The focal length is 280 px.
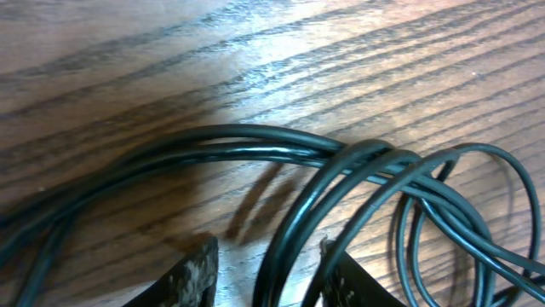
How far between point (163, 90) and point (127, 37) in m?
0.017

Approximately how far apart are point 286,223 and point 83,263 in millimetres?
64

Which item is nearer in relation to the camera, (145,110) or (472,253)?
(145,110)

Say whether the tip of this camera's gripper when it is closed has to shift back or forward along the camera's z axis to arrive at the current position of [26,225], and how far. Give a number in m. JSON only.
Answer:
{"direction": "back", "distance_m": 0.019}

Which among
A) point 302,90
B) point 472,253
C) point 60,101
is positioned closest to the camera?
point 60,101

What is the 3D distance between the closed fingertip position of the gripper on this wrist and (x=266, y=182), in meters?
0.024

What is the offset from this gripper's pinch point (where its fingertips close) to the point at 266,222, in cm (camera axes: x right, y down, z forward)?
(-0.2, -0.9, 0.6)

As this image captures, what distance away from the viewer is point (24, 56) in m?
0.073

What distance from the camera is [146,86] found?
0.270 feet

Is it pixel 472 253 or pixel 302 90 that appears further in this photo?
pixel 472 253

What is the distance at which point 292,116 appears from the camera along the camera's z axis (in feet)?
0.320

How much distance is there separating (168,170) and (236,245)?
36mm

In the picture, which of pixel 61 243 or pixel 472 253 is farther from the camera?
pixel 472 253

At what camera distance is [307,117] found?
0.099 metres

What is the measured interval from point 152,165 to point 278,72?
0.051 metres

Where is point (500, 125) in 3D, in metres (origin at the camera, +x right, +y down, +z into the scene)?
(0.107, -0.013, 0.130)

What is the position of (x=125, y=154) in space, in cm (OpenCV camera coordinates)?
(-4.5, 0.0, 8.3)

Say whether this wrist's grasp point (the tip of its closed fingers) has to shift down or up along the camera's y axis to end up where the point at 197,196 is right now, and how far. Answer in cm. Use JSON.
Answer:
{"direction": "up", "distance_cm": 2.0}

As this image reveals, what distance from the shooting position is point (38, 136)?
0.250 ft

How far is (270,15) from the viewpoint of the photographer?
0.294 feet

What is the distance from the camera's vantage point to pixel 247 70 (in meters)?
0.090

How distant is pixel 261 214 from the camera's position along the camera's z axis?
0.100 metres

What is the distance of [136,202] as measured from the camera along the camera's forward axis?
0.087 meters

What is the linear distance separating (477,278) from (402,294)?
41 millimetres

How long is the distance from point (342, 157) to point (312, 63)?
3.4cm

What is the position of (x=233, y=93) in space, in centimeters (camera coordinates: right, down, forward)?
(-1.3, -2.0, 9.0)

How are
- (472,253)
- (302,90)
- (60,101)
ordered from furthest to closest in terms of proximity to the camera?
(472,253) → (302,90) → (60,101)
